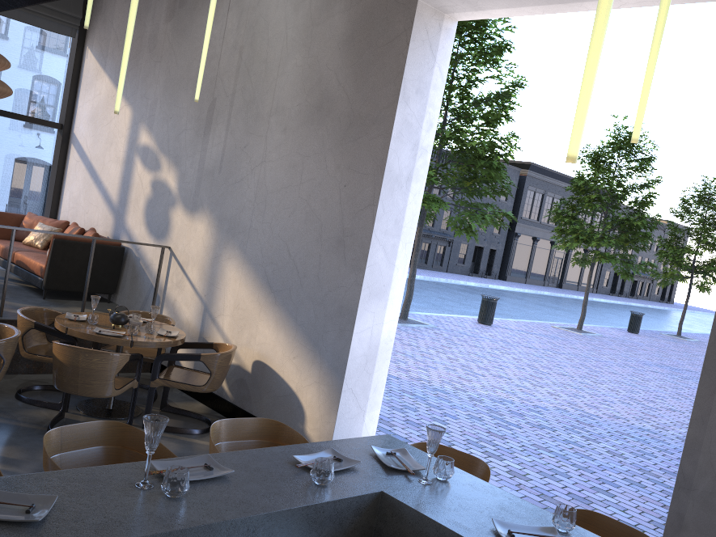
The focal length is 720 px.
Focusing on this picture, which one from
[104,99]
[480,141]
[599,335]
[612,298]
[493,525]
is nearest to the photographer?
[493,525]

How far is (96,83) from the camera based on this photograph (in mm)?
9542

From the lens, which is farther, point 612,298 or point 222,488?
point 612,298

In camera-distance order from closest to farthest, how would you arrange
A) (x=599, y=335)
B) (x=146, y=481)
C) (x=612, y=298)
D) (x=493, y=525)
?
(x=146, y=481) < (x=493, y=525) < (x=599, y=335) < (x=612, y=298)

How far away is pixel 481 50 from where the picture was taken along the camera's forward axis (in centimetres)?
1506

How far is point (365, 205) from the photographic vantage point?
5743 mm

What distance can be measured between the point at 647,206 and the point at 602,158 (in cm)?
271

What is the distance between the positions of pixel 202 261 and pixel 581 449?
15.8ft

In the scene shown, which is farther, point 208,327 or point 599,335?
point 599,335

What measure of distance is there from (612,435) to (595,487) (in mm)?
2529

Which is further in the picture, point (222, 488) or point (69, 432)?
point (69, 432)

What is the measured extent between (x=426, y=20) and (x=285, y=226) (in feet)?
6.94

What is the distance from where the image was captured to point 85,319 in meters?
6.24

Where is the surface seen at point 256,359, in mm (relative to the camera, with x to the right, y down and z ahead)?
(-931, 833, 6577)

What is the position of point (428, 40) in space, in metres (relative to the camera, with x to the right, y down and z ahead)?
(0.56, -1.81, 5.69)

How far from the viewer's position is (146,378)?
25.0 ft

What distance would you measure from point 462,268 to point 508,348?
2909 cm

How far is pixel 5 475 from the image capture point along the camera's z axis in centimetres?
472

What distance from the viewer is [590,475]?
287 inches

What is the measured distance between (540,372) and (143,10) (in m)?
8.96

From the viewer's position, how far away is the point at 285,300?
6356mm

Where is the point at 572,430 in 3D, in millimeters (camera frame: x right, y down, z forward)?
(2754, 2083, 9109)

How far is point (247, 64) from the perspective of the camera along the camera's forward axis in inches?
280
